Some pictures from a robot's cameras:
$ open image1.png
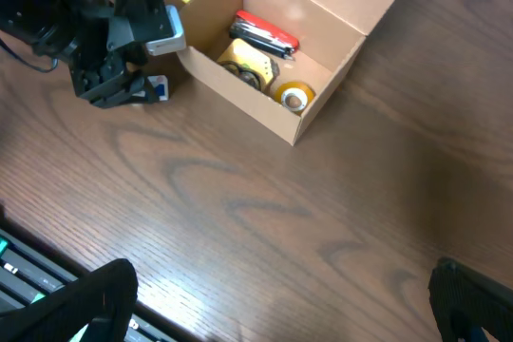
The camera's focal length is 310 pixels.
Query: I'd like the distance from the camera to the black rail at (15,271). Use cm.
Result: 35.5 cm
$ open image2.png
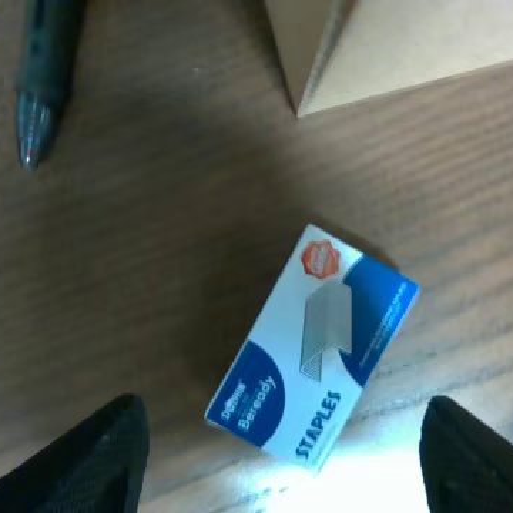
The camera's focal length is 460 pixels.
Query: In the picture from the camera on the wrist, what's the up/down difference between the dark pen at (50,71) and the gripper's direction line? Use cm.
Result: Up by 6.4 cm
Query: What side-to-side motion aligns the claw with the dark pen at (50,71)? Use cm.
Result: Left by 5.4 cm
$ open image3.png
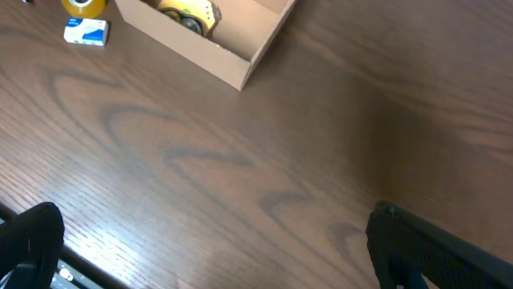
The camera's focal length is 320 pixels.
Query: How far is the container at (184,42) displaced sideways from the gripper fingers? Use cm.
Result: Left by 3.4 cm
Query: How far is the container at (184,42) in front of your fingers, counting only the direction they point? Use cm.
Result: 31.5 cm
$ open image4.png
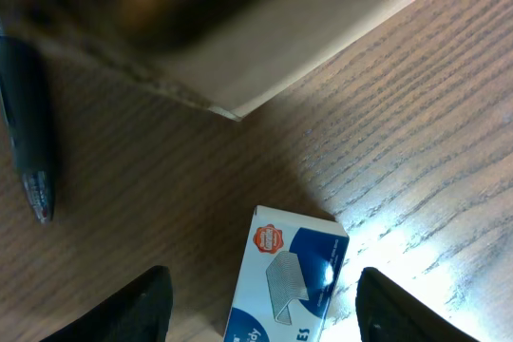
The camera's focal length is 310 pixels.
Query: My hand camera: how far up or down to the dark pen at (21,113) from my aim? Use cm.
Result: Up by 4.7 cm
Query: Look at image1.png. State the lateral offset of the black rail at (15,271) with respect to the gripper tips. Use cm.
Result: Left by 30.7 cm
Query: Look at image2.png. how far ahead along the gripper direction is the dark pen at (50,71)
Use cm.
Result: 4.6 cm
